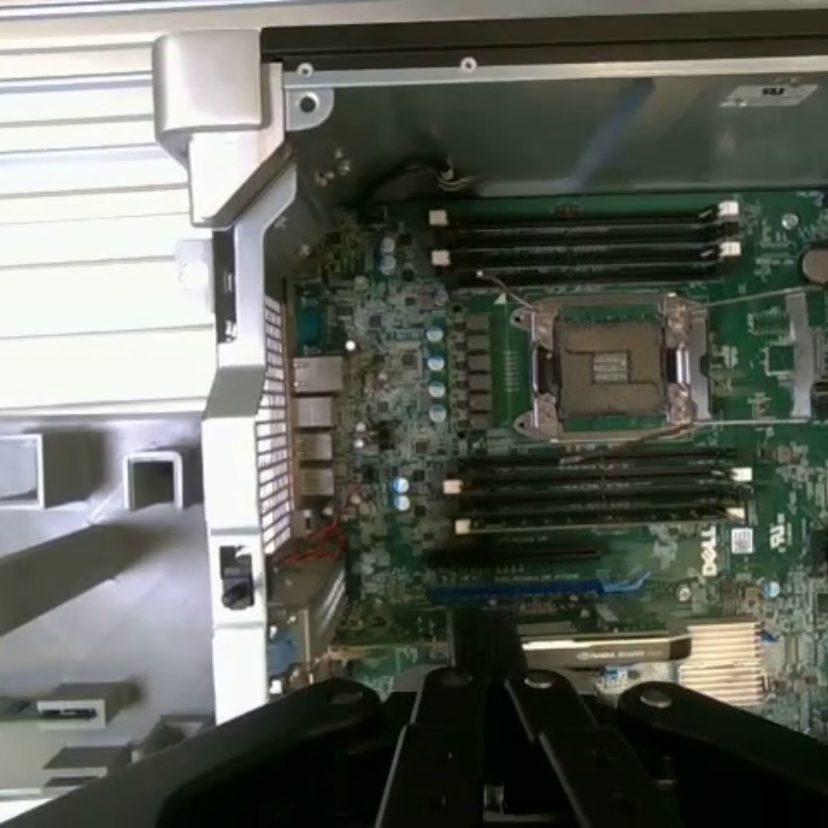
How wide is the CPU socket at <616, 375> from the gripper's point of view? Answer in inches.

3.5 in or so.

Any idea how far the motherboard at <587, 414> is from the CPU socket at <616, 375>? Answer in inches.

Close to 1.0 in.

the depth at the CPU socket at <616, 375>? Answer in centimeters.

That's 35.6 cm.

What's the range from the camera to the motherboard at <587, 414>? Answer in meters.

Looks like 0.358 m.

